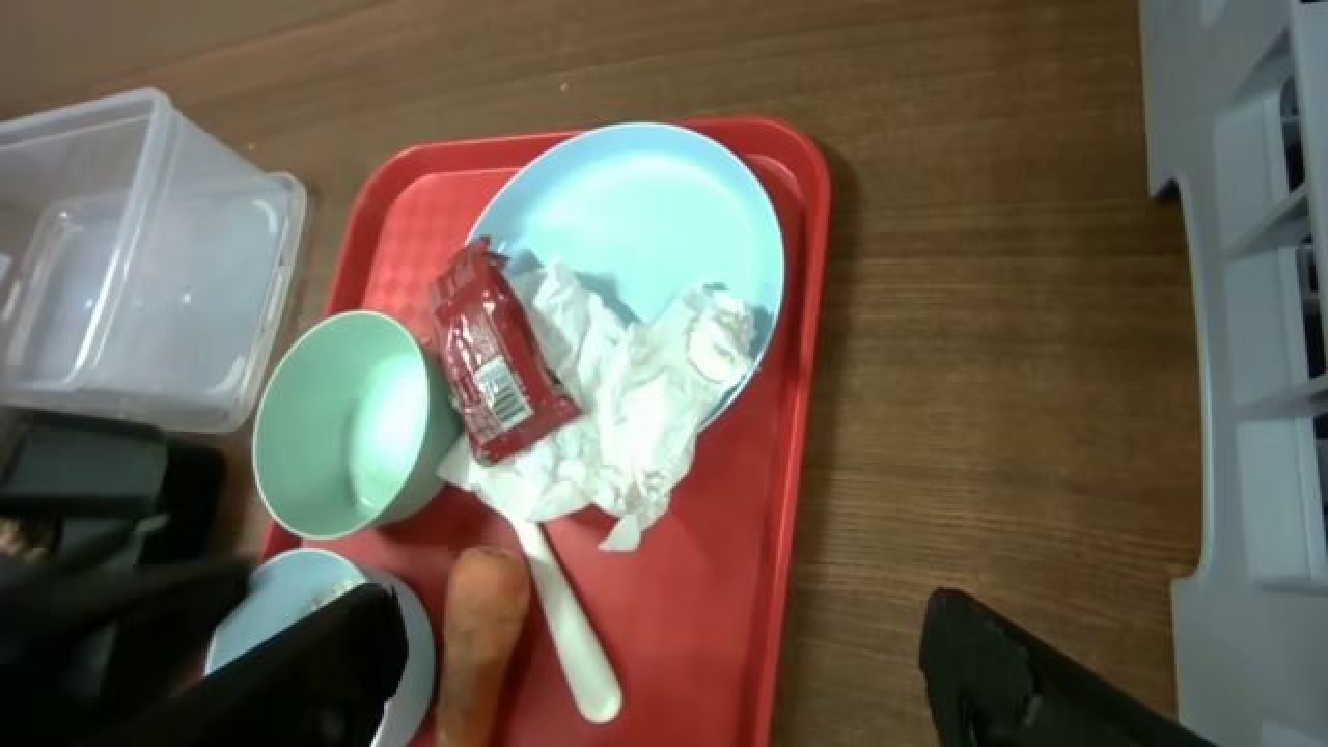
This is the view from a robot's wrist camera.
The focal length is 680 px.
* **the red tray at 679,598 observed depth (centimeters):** 30
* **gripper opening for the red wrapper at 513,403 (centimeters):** 5
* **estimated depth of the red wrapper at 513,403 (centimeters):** 32
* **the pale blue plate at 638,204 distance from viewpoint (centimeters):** 36
